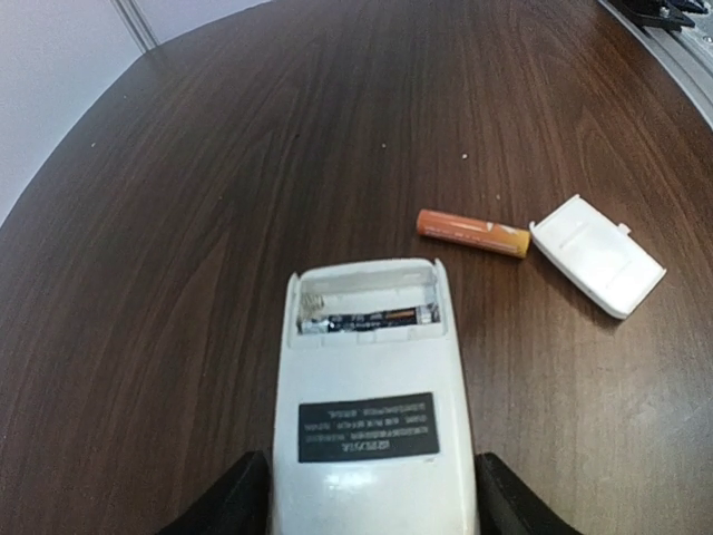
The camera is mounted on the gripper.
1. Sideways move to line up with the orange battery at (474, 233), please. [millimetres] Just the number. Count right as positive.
+38
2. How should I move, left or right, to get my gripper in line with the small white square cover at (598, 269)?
right
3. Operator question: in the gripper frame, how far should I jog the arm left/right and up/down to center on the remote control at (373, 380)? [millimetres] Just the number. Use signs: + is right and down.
[+1, -26]
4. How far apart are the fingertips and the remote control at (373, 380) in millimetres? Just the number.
28
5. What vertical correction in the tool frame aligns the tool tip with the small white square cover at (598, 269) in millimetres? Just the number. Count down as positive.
-41
